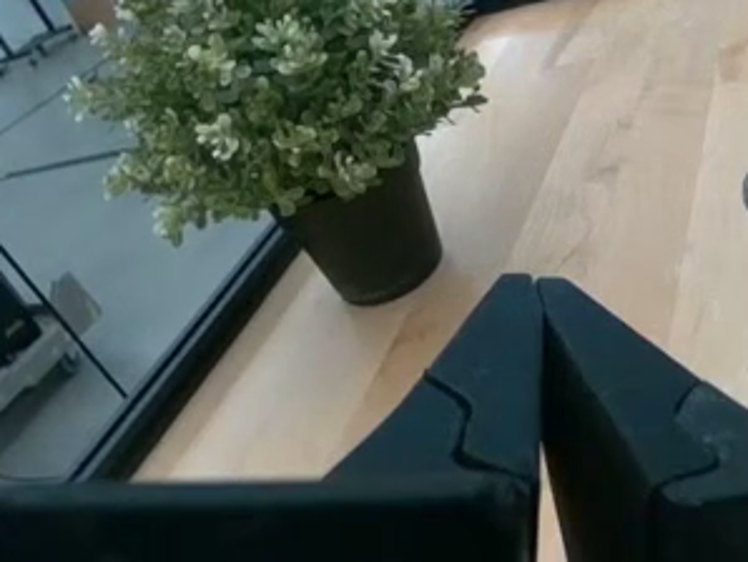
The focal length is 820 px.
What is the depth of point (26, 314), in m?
2.378
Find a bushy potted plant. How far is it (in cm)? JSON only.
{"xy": [292, 66], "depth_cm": 33.1}
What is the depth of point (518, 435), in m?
0.066
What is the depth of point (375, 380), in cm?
39.7
